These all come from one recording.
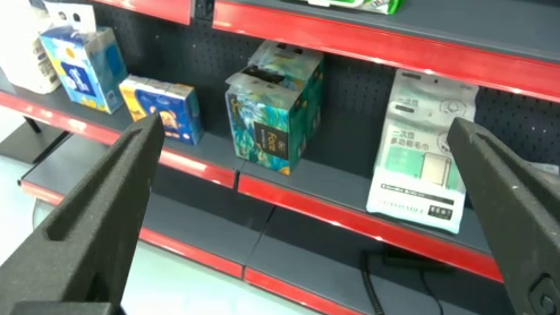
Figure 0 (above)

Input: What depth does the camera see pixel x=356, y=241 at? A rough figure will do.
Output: 105 centimeters
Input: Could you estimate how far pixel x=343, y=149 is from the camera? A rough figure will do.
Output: 82 centimeters
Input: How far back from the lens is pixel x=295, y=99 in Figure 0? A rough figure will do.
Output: 65 centimeters
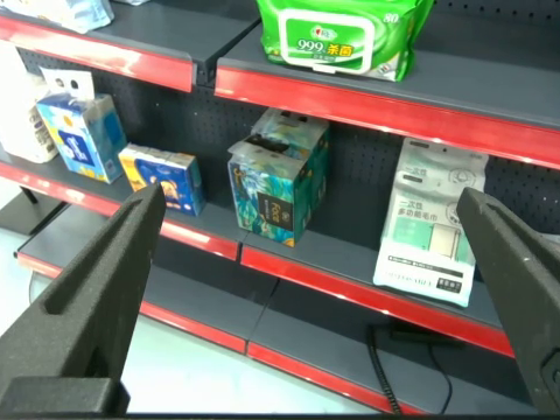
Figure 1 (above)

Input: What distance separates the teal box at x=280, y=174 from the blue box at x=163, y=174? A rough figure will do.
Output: 25 centimeters
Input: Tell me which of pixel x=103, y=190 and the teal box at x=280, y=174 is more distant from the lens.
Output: Pixel x=103, y=190
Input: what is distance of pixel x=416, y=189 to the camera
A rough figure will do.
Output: 72 centimeters
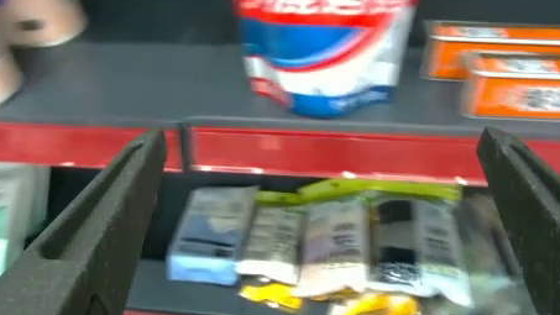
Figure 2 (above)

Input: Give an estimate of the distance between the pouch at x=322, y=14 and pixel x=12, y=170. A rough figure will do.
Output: 69 centimeters
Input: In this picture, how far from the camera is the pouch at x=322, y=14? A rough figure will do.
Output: 30 centimeters
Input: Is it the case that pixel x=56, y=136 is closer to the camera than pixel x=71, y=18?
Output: Yes
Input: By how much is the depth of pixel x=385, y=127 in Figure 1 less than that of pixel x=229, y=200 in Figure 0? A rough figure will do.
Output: 65 centimeters
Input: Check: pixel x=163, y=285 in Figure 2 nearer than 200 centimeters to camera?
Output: Yes
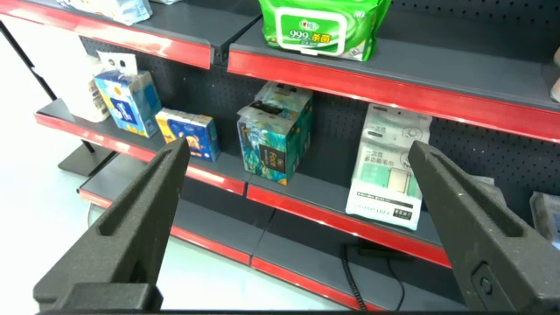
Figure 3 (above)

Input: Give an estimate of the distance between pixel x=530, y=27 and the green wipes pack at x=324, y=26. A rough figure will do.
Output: 43 centimeters
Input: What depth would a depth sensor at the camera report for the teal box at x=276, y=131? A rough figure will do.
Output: 65 centimeters
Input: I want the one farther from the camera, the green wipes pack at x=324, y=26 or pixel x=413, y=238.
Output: Pixel x=413, y=238
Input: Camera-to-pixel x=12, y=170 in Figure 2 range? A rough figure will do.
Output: 74 centimeters
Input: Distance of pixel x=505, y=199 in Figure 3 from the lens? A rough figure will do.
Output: 74 centimeters
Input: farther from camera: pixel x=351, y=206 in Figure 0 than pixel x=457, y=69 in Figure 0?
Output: Yes
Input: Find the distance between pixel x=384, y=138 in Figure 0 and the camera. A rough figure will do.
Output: 71 centimeters
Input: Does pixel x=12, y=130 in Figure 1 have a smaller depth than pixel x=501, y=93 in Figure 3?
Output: No
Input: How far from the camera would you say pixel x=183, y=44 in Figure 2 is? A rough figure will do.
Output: 46 centimeters
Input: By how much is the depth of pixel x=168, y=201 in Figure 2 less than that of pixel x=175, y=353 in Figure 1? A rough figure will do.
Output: 23 centimeters
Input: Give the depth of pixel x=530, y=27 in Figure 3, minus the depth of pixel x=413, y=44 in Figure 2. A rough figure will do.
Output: 11 centimeters
